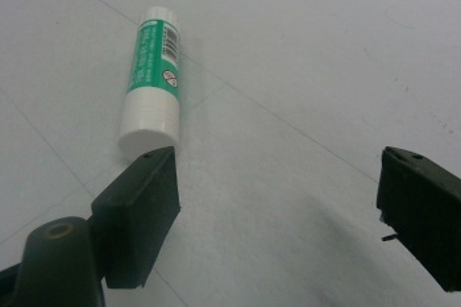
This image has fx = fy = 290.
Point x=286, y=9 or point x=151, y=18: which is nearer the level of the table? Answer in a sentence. Point x=286, y=9 is lower.
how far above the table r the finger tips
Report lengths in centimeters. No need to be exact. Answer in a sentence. The tips are 2 centimeters up.
